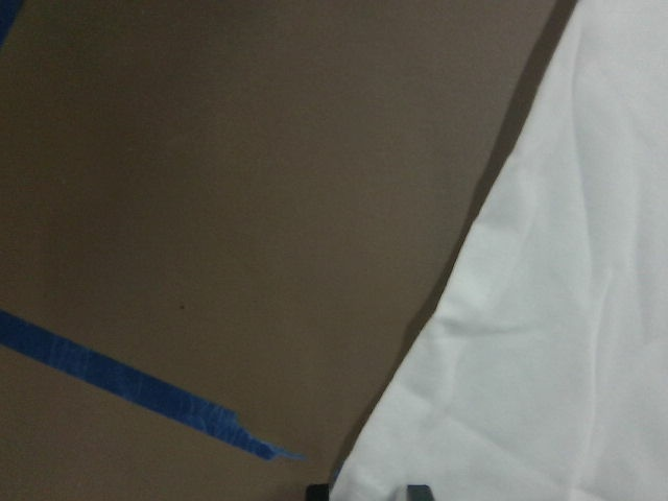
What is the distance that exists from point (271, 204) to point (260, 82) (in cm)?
3.9

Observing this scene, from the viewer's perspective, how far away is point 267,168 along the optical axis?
0.156 m

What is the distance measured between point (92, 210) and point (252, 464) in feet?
0.312

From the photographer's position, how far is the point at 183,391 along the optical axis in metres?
0.154

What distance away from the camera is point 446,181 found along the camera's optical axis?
16.0 cm

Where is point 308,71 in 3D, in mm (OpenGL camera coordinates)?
(-8, 59, -156)

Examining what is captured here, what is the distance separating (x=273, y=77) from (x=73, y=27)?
0.210ft

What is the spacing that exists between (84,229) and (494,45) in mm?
145

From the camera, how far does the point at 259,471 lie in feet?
0.511

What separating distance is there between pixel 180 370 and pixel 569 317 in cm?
12.8

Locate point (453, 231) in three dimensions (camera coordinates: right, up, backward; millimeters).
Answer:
(39, 7, -160)

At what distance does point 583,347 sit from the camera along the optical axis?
0.530 ft

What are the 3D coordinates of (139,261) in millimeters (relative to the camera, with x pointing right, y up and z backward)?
(-61, -3, -153)

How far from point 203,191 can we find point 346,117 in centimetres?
5.2

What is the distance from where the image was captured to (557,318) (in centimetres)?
16.1

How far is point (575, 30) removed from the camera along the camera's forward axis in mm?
161

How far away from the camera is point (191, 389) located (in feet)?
0.506

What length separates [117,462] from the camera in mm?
153
